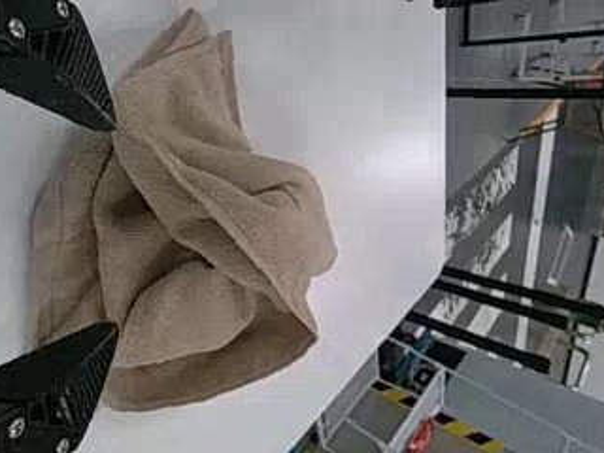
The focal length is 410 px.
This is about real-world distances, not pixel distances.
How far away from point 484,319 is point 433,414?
8.183ft

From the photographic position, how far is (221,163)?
0.287 metres

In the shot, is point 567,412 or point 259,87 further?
point 567,412

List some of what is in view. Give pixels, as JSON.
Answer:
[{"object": "towel", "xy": [199, 206]}]

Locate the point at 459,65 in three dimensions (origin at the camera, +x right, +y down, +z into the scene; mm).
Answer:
(969, -1001, 2587)

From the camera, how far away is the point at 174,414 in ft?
1.260

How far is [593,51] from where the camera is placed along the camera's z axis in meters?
3.339

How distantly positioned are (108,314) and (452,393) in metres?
2.526

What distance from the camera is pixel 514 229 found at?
15.346 ft

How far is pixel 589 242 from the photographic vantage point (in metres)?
6.066

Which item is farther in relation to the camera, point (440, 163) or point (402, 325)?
point (402, 325)

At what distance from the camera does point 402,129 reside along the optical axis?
23.79 inches

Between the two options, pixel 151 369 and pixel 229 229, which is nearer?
pixel 229 229

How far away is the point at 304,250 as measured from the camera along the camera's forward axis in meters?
0.311

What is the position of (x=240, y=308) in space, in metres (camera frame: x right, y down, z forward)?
(-0.049, 0.064, 0.319)

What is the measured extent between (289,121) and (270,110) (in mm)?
30

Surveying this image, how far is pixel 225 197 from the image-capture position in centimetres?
25.1

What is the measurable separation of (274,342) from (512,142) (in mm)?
4181
